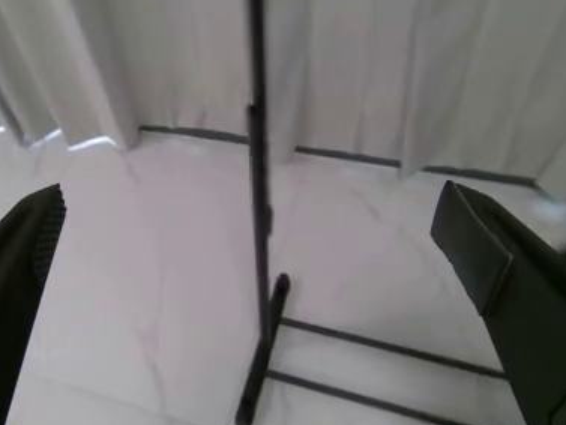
Query: what is distance between the surface at x=252, y=295 and the surface at x=331, y=236
(Unit: centimeters) Roughly is fine.
Result: The estimated distance from the surface at x=331, y=236 to the surface at x=252, y=295 is 29 cm.
Query: What is the distance between the camera and the surface at x=431, y=326, in centimeters? Roughly is fine.
Result: The distance from the camera to the surface at x=431, y=326 is 127 cm.
Query: How much distance separates the camera from the surface at x=155, y=362, in centimeters? Roughly is fine.
Result: The z-distance from the camera to the surface at x=155, y=362 is 117 cm.
Query: What distance is the surface at x=394, y=87 from the camera at, in centimeters? Roughly is fine.
Result: The estimated depth of the surface at x=394, y=87 from the camera is 143 cm.
Query: How far is it from the surface at x=186, y=23 over to the surface at x=155, y=362, in centimeters? Roughly is fine.
Result: Between the surface at x=186, y=23 and the surface at x=155, y=362, the distance is 93 cm.
Query: What's the camera's distance to the surface at x=219, y=66, in centimeters? Roughly is fine.
Result: The distance between the lens and the surface at x=219, y=66 is 147 cm.
Query: How far back from the lens is the surface at x=331, y=236, in centimeters? Roughly is fine.
Result: In camera coordinates, the surface at x=331, y=236 has a depth of 143 cm.
